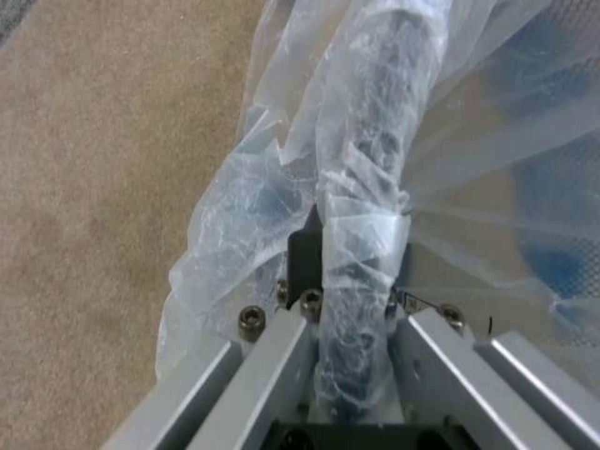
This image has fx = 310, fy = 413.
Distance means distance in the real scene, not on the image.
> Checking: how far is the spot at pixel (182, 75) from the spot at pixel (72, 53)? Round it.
16 centimeters
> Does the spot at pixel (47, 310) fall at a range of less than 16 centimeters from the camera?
no
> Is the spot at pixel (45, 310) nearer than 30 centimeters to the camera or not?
no
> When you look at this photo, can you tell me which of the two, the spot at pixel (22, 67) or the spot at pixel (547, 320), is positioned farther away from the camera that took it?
the spot at pixel (22, 67)
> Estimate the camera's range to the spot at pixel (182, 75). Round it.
44 centimeters
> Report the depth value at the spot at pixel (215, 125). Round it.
43 centimeters
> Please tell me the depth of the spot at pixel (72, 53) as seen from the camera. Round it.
44 centimeters
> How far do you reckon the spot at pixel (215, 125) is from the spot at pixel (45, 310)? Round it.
27 centimeters
